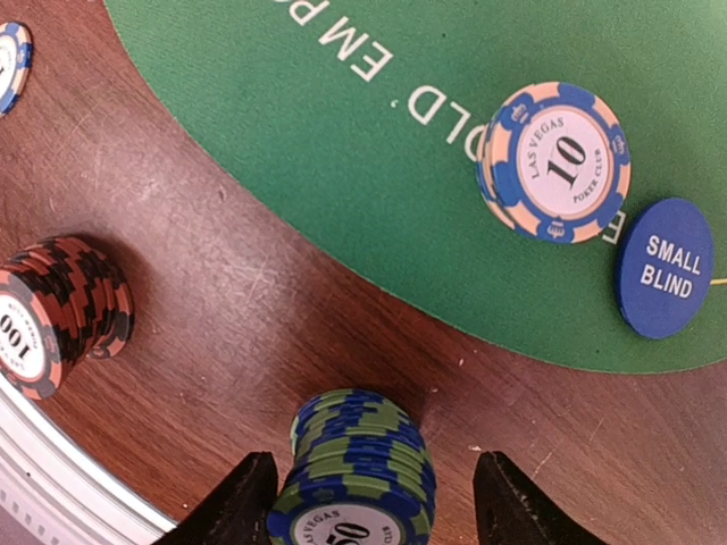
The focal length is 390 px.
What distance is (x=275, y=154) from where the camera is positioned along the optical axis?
0.098 metres

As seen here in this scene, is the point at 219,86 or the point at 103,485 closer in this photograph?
the point at 219,86

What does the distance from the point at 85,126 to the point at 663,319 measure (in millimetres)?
204

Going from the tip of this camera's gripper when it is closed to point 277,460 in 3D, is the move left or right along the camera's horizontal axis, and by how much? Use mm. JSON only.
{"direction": "left", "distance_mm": 34}

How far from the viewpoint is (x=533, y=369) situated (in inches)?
4.55

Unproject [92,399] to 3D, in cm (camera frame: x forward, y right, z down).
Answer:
(11.7, -10.8, 5.0)

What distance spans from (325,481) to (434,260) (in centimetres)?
6.3

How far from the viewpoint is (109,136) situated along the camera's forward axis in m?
0.097

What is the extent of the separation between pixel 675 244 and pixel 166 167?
16.3 centimetres

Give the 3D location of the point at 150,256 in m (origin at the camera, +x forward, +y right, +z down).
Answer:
(0.105, -0.067, -0.004)

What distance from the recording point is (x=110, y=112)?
0.095 meters

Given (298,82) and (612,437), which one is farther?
(612,437)

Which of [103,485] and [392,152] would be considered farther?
[103,485]

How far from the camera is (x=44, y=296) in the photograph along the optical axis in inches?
3.01

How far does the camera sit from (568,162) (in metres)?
0.082

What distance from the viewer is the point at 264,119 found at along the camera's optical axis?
95 mm

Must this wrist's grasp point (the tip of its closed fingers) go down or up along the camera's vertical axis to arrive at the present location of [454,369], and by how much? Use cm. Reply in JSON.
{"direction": "up", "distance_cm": 2.4}

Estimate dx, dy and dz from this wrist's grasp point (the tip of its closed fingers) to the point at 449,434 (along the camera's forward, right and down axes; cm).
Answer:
(2.9, 2.5, 0.1)

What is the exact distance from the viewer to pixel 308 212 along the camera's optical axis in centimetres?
10.1

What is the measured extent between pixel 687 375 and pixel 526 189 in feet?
0.399

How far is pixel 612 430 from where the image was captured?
124 mm

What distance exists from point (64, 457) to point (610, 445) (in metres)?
0.241

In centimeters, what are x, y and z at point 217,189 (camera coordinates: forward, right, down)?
(10.1, -4.3, -2.3)

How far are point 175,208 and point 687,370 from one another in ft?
0.655

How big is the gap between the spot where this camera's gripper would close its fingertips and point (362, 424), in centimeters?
1.5
